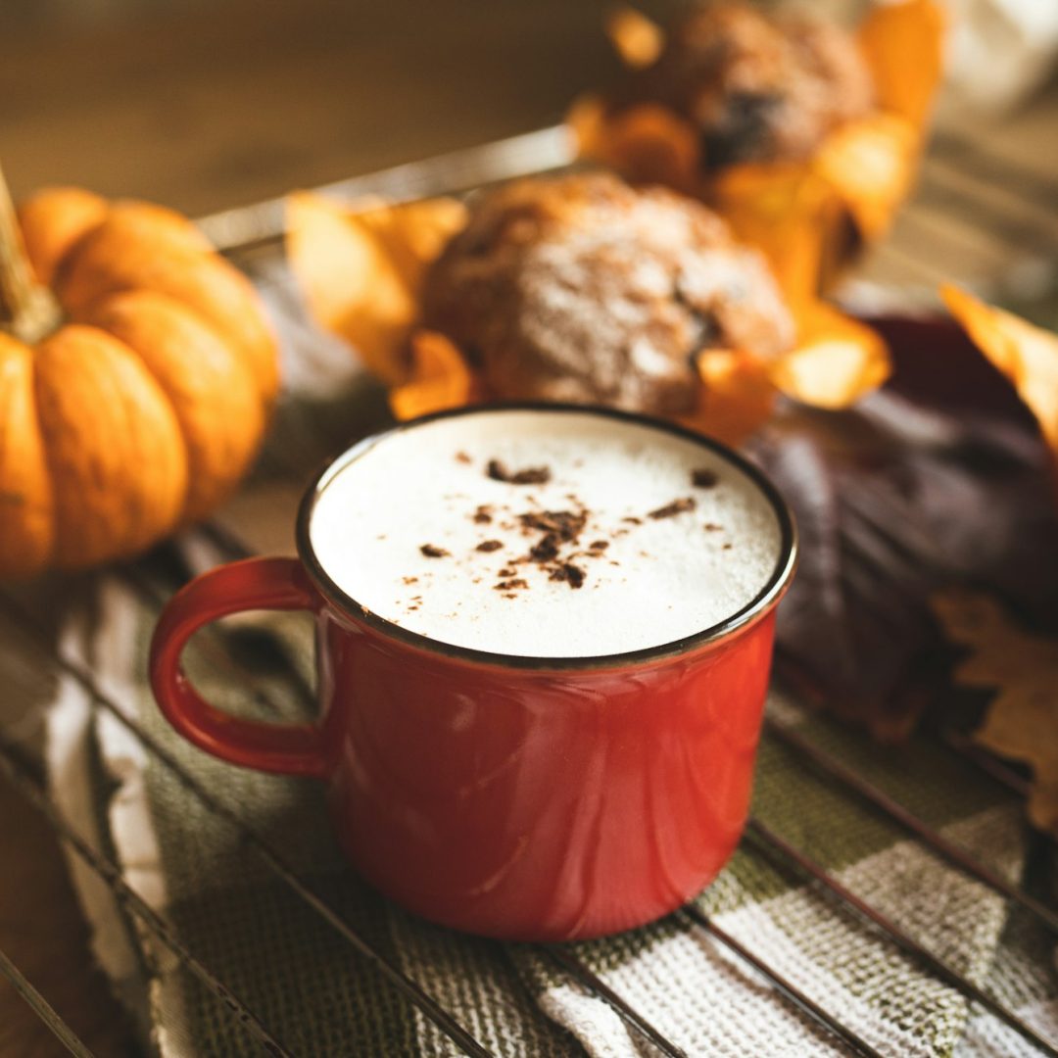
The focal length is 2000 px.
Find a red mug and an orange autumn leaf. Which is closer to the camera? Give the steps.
Red mug: at (504, 749), depth ≈ 34.0 cm
Orange autumn leaf: at (367, 268), depth ≈ 49.5 cm
Compare the depths: 34.0 < 49.5
Answer: red mug
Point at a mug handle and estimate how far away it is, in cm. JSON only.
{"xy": [208, 716], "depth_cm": 37.1}
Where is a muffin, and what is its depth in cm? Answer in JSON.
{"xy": [599, 293], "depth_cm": 44.8}
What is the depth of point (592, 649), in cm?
33.6
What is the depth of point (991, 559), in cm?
44.9
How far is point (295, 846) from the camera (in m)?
0.389
